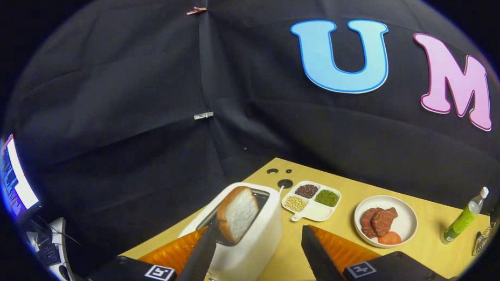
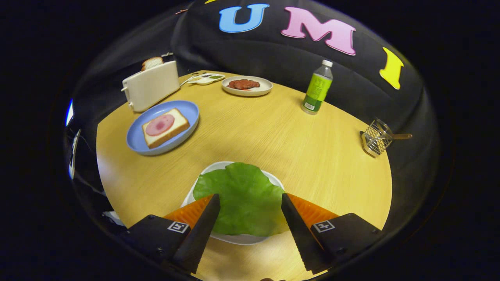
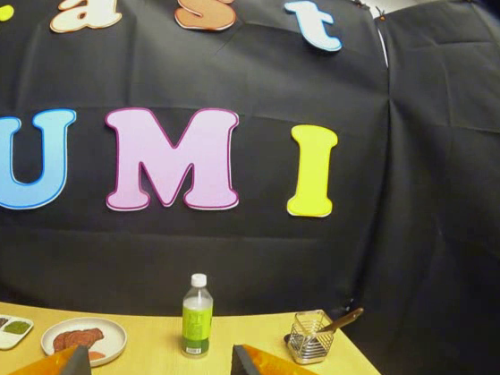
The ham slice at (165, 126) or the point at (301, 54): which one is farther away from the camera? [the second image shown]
The point at (301, 54).
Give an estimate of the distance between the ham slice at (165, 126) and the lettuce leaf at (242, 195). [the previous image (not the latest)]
231 millimeters.
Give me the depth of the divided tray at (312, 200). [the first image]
460 millimeters.
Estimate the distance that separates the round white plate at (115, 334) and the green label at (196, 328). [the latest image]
220 millimeters.
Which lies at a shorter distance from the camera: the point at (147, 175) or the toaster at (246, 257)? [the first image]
The toaster at (246, 257).
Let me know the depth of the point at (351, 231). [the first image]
341 millimeters.
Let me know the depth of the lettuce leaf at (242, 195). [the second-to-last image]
156 millimeters.
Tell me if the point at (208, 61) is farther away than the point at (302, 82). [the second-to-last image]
Yes.
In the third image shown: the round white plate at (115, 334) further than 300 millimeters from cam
Yes.
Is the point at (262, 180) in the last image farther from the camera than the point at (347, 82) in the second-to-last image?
Yes.
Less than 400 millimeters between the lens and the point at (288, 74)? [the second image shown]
No.
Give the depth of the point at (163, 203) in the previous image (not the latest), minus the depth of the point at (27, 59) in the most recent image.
-505 millimeters.
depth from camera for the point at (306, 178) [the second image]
208 millimeters.
